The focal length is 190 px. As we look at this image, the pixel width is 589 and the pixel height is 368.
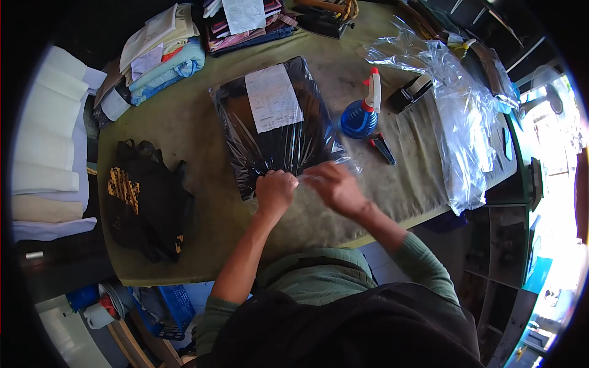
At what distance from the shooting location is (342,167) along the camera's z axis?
34.9 centimetres

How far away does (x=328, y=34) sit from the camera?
46.2cm

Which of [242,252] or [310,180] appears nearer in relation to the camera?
[242,252]

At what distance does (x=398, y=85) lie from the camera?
47.2cm

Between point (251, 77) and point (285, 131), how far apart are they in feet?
0.61

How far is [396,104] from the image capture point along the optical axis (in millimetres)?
450

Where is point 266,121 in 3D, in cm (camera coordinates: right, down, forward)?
(-7.9, -16.8, 40.1)

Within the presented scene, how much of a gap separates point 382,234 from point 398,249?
0.04 metres

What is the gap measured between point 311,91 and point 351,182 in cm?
25.1

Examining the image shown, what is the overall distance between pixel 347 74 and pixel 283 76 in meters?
0.21

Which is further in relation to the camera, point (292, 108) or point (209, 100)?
point (209, 100)

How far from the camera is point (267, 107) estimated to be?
1.305 ft

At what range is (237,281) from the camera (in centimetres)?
27.3

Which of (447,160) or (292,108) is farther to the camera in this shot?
(447,160)

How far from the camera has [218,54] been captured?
0.45 metres

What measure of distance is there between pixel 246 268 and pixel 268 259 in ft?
0.63

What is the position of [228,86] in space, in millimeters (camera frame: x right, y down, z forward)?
(-197, -294, 419)

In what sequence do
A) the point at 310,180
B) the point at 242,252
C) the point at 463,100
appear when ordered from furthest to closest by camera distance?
the point at 463,100
the point at 310,180
the point at 242,252

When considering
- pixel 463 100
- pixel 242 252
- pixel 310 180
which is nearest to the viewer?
pixel 242 252

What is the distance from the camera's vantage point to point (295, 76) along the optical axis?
1.324ft

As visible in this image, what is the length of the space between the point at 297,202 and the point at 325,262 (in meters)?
0.16

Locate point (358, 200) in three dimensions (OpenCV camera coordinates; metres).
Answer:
(0.103, 0.009, 0.331)

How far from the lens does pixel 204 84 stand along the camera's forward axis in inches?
17.71
